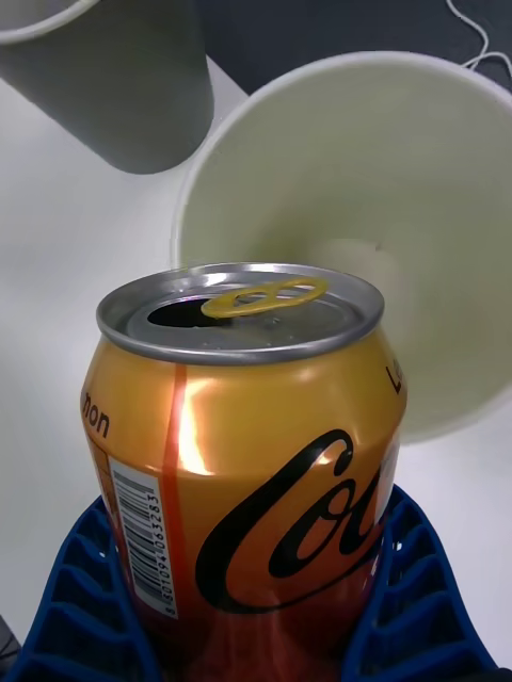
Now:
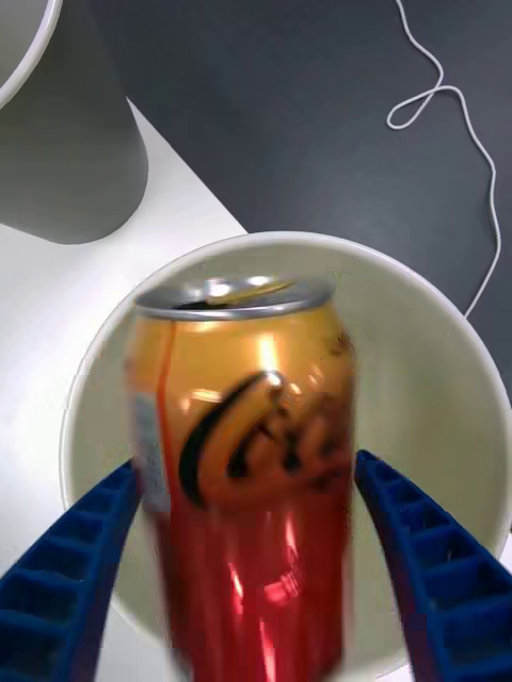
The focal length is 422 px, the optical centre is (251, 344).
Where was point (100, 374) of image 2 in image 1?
[203, 188]
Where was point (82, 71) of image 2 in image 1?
out of view
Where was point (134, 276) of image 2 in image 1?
hidden
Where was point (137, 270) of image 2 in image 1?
hidden
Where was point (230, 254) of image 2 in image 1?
[313, 77]
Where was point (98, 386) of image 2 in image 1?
[200, 201]
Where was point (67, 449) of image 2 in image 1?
[178, 243]
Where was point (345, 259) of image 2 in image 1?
[414, 75]
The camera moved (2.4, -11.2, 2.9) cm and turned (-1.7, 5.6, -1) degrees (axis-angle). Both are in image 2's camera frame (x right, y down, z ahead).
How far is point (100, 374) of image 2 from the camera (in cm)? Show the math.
In image 1: (203, 188)
Lens distortion: small
Corrected for the turn = (203, 188) rotated by (1.7, -5.6, 1) degrees = (163, 170)
Shift in y = 170 − 374 = -204 px
Pixels from centre = 170 − 344 = -174 px
Depth = (focal length × move down − pixels from centre × move ahead) ÷ shift = (422 × (-11.2) − (-174) × 2.9) ÷ (-204) = (-4726.4 − (-504.6)) ÷ (-204) = -4221.8 ÷ (-204) = 20.7 cm
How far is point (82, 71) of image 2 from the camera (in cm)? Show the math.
In image 1: out of view, so can't triangulate
Depth ≈ 25.1 cm
